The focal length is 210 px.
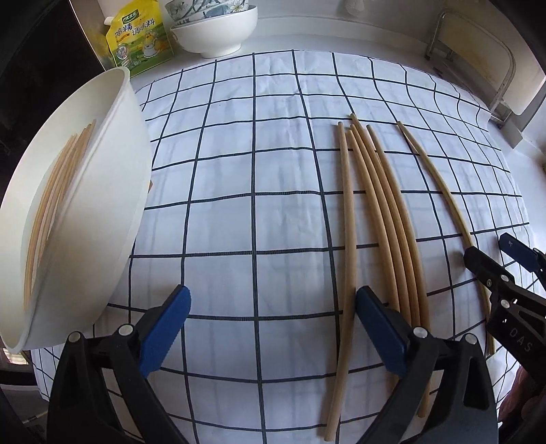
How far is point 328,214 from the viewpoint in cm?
13.0

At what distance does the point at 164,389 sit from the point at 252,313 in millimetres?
86

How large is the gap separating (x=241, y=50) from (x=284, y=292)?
346 millimetres

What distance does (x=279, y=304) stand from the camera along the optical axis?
113 mm

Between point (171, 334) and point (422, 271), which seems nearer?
point (171, 334)

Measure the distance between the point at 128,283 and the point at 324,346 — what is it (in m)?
0.137

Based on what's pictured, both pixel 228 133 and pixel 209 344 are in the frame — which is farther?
pixel 228 133

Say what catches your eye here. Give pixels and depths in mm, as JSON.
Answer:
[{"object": "white container", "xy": [113, 219], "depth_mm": 92}, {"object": "checked cloth", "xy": [259, 191], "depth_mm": 138}]

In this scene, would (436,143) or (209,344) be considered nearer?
(209,344)

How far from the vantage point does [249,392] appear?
9.4 cm

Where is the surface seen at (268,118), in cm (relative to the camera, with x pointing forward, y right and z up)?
(16.4, -0.4, 9.6)

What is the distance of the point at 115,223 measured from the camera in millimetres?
95

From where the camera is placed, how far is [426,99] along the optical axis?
6.77 inches

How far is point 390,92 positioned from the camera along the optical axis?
0.176m

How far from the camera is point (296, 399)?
0.300ft

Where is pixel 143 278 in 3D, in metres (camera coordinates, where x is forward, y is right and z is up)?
(0.122, -0.090, -0.035)

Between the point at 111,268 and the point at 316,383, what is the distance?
0.141 m

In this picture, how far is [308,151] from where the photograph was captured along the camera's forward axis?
0.148 m
